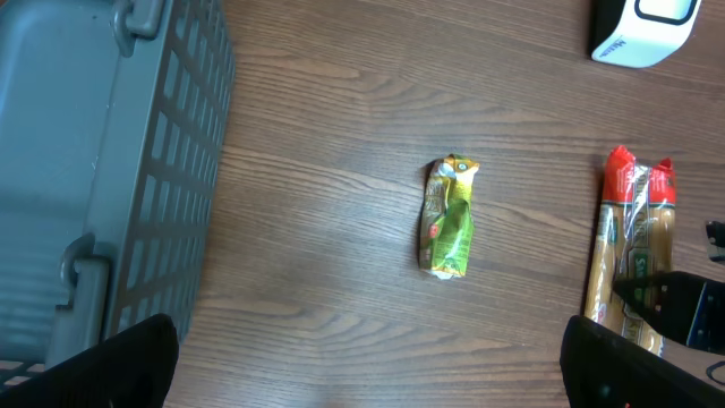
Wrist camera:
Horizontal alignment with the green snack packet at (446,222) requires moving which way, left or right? That's right.
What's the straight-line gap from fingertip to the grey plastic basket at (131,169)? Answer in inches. 5.8 inches away.
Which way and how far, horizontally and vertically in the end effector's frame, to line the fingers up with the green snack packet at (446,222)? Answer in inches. It's 3.4 inches to the right and 4.6 inches down in the gripper's frame.
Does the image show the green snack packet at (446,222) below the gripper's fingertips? No.
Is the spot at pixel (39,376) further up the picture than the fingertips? No.
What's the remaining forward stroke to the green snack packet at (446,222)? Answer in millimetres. 275 millimetres more.
